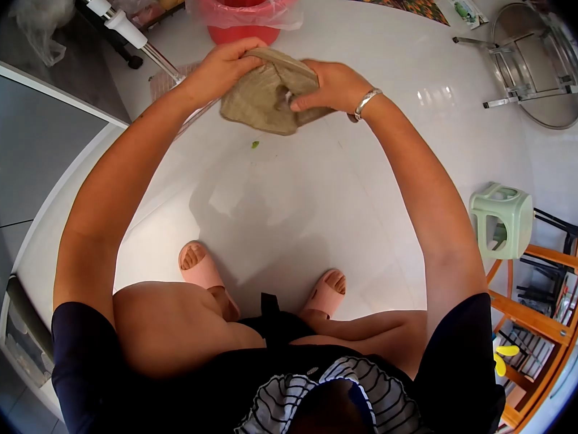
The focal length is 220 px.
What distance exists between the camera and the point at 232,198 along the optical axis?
1.231 meters

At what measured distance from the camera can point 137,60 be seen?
1.360 ft

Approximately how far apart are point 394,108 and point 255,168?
852 mm

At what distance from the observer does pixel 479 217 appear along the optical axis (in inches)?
26.54

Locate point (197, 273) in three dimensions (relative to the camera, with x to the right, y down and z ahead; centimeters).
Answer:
(-22.2, 13.9, 50.1)

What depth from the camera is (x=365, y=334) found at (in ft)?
1.109

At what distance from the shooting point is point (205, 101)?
0.229 m

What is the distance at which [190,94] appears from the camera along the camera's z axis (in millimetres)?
213

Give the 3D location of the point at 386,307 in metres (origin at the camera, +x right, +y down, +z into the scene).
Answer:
(0.689, 0.634, 1.371)

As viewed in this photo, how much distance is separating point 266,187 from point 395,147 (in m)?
0.839

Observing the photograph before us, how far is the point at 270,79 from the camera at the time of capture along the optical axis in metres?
0.280

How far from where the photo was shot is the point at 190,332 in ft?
0.607

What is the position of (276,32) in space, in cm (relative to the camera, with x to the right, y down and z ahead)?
(-2.8, -50.7, 45.7)

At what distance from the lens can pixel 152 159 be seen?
0.225 metres

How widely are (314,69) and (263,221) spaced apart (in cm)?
98.3
